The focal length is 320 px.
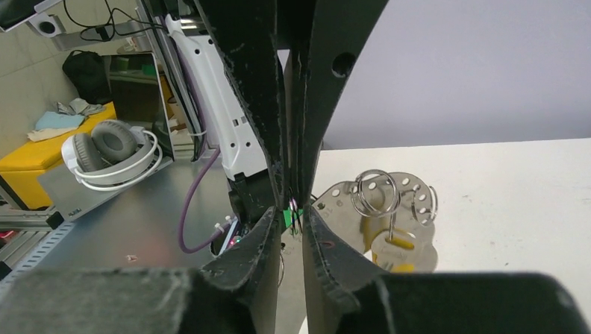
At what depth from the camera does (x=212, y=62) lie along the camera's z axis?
0.366 metres

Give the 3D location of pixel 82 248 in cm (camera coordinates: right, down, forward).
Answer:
(-38.0, 14.6, 56.5)

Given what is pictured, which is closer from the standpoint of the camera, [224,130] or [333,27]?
[333,27]

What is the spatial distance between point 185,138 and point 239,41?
71.8 cm

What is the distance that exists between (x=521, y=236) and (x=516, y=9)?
368 mm

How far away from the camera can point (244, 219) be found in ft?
1.409

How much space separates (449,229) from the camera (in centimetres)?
45.9

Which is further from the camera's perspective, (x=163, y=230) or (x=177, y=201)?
(x=177, y=201)

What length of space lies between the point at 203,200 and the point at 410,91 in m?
0.460

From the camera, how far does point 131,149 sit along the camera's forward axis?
0.762m

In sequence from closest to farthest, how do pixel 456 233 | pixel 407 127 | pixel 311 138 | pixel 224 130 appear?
pixel 311 138 < pixel 224 130 < pixel 456 233 < pixel 407 127

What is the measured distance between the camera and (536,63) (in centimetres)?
56.7

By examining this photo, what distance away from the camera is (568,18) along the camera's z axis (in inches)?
20.48

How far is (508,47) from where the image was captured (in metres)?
0.561

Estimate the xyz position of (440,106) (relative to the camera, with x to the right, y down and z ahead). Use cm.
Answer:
(29.0, -12.2, 64.6)

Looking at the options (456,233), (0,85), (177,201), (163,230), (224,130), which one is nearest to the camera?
(224,130)

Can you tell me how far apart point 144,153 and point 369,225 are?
2.123 feet

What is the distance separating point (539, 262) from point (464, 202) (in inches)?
5.14

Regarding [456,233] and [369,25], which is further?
[456,233]

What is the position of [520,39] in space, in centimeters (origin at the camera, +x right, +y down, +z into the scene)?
(38.4, -21.8, 55.1)

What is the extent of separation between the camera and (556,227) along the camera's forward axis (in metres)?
0.431

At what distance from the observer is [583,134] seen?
0.622m

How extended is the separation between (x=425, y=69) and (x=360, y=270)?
61.7cm
